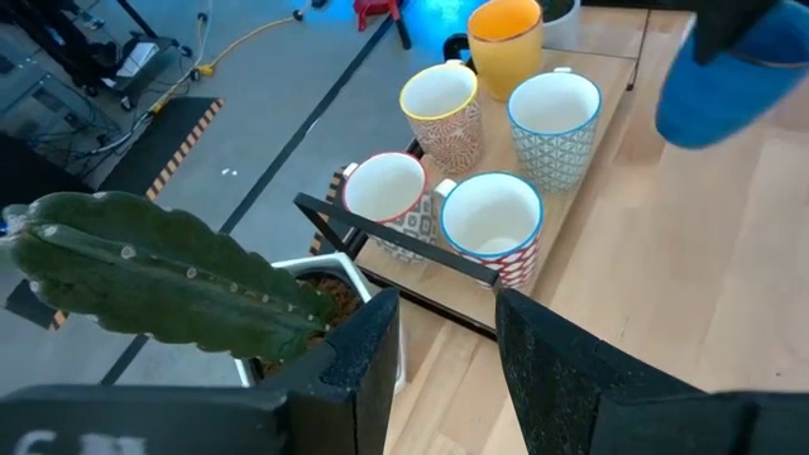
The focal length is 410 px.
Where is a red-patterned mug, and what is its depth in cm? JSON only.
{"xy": [493, 210], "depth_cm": 37.9}
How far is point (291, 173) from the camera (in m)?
2.051
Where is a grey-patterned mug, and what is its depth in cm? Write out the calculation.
Pixel: (554, 101)
Endpoints: (549, 73), (568, 188)
Apparent span = sqrt((568 - 549)^2 + (188 - 73)^2) = 117 px
Actual span ≈ 12.2 cm
Depth = focal length * actual span / apparent span = 410 * 12.2 / 117 = 42.8 cm
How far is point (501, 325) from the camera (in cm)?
9.9
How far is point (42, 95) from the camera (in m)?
2.451
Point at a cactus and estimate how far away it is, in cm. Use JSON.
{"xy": [121, 259], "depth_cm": 18.8}
